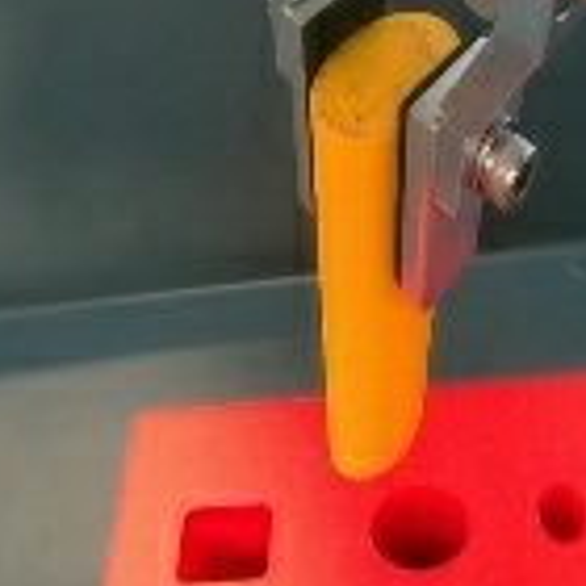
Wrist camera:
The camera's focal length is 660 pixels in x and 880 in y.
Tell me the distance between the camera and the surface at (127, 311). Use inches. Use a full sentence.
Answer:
From the viewpoint of this photo, the surface at (127, 311) is 15.5 inches away.
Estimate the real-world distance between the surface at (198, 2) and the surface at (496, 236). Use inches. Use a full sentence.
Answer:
The estimated distance from the surface at (496, 236) to the surface at (198, 2) is 7.2 inches.
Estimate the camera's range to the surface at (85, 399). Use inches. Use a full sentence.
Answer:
In this image, the depth of the surface at (85, 399) is roughly 14.3 inches.
